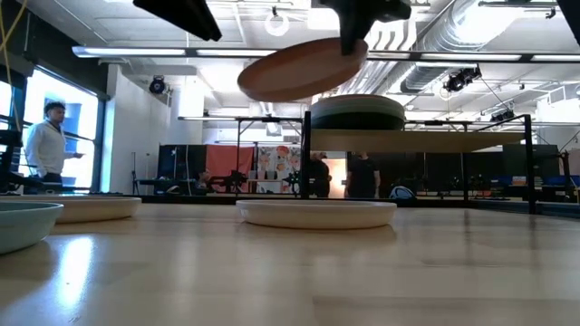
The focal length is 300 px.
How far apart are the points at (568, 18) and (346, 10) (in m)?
0.301
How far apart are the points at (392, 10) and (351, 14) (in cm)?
9.3
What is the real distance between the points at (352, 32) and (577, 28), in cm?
29.8
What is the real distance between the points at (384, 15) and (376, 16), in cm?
8.7
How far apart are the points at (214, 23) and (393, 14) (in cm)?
29.7
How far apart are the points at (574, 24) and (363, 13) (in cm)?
28.2
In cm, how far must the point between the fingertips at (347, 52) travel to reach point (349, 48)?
1.0
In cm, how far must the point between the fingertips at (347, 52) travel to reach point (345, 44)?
1.2
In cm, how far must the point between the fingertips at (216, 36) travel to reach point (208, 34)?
1.7
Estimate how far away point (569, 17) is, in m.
0.403
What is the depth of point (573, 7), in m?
0.394
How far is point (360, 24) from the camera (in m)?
0.430
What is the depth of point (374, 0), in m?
0.451
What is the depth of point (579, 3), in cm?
38.5
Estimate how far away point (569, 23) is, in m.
0.406
